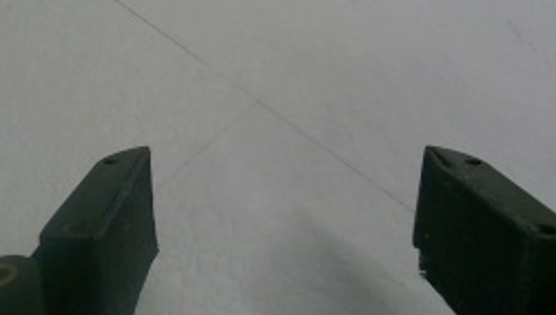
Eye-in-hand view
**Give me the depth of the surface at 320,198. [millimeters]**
147 mm.

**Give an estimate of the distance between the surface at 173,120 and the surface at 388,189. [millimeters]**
73 mm.

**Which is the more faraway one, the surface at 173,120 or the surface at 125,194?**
The surface at 173,120.

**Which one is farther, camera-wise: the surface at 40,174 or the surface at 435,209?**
The surface at 40,174.

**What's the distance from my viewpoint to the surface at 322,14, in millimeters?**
189 mm.

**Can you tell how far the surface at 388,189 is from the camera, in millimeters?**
148 mm.

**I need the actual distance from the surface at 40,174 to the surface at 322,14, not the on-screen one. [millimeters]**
118 mm.

